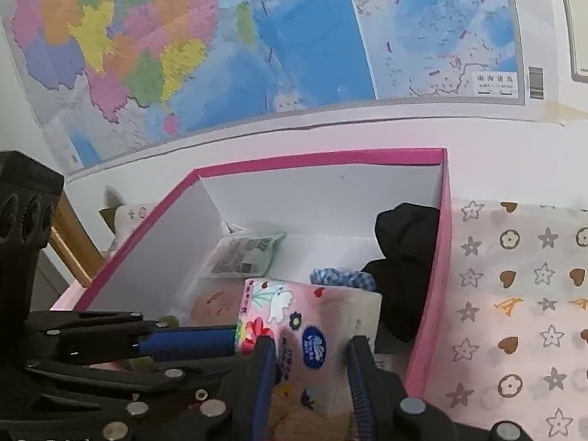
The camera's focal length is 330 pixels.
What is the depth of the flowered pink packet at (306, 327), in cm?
13.2
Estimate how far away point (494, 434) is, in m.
0.061
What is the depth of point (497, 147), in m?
0.239
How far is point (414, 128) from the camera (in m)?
0.265
